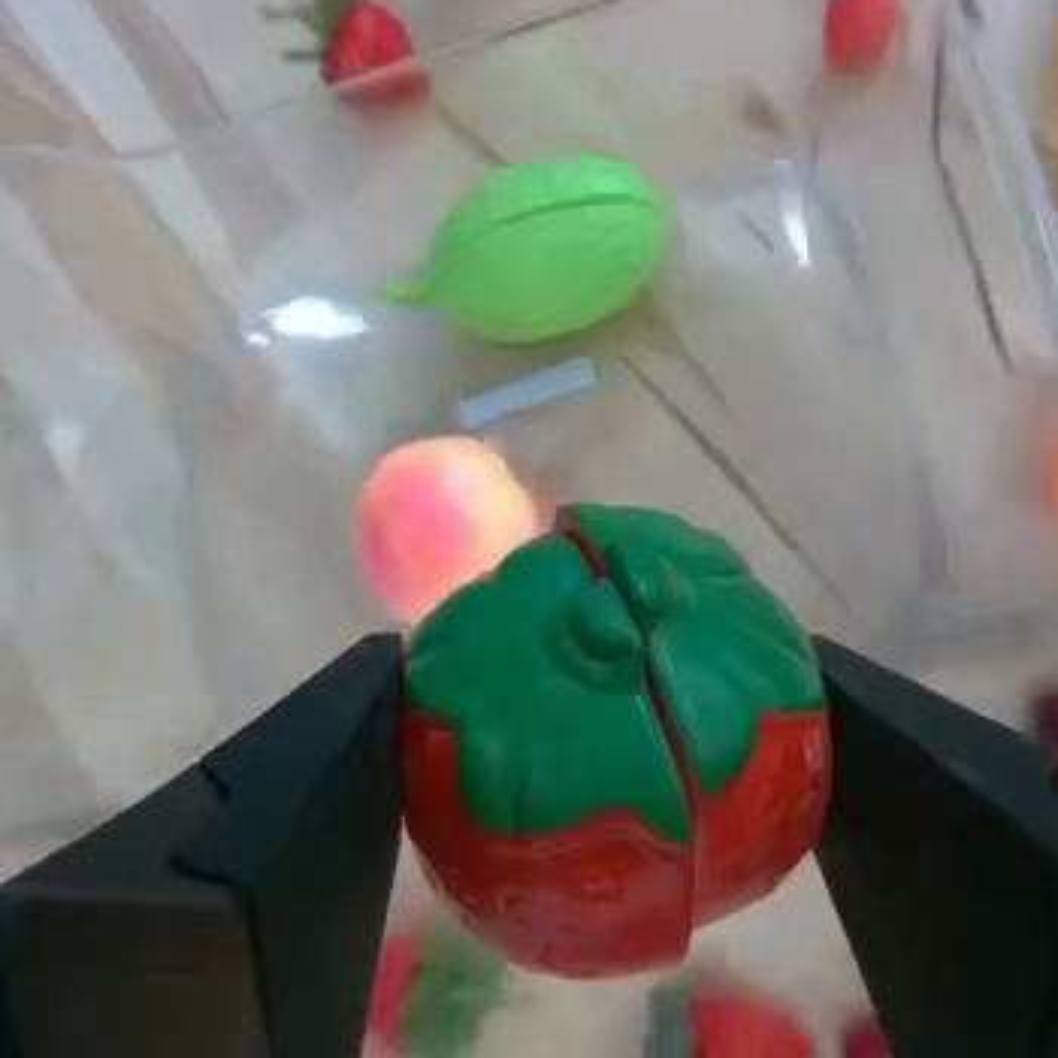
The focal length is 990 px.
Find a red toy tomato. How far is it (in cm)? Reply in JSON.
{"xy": [615, 736], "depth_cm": 8.4}
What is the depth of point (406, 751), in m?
0.09
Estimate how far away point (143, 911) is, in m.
0.04
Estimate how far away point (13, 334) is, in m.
0.36
